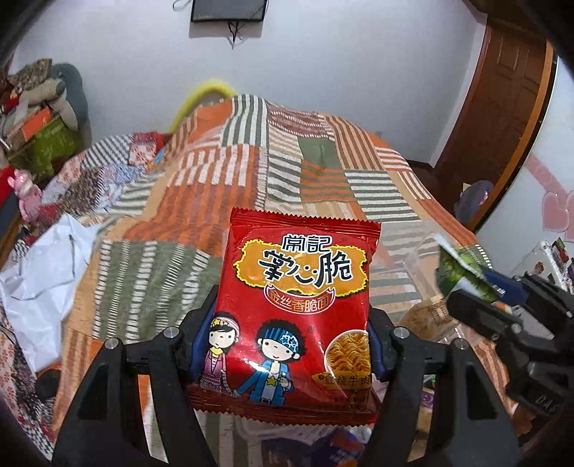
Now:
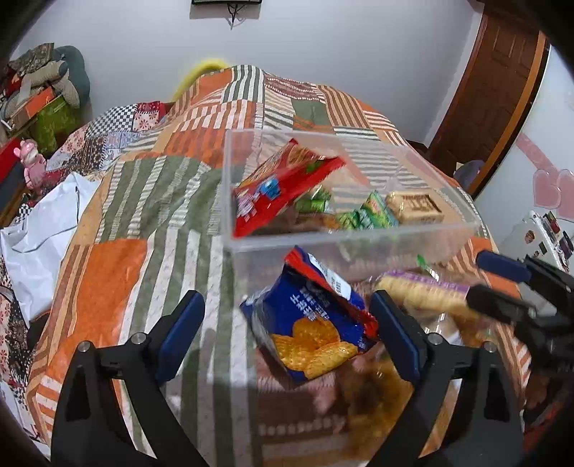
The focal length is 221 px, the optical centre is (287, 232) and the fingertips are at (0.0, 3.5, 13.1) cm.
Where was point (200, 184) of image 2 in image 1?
[198, 289]
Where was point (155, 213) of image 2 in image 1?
[153, 323]
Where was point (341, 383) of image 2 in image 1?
out of view
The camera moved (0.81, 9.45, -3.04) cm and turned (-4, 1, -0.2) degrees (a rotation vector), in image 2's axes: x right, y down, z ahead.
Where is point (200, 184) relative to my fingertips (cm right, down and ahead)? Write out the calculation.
In image 1: (198, 289)
Lens distortion: too large to triangulate
Depth: about 23.4 cm
Right of the camera: about -10.0 cm
Down from the camera: about -5.5 cm
From the fingertips = (right, down, depth) - fingertips = (-10.0, -5.5, 23.4) - (0.0, 3.5, 13.1) = (-10.0, -9.0, 10.3) cm
Between the fingers? no
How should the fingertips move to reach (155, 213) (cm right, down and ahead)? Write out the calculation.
In image 1: (153, 323)
Lens distortion: too large to triangulate
Depth: about 20.3 cm
Right of the camera: about -14.0 cm
Down from the camera: about -1.9 cm
From the fingertips = (right, down, depth) - fingertips = (-14.0, -1.9, 20.3) - (0.0, 3.5, 13.1) = (-14.0, -5.4, 7.2) cm
Between the fingers? no
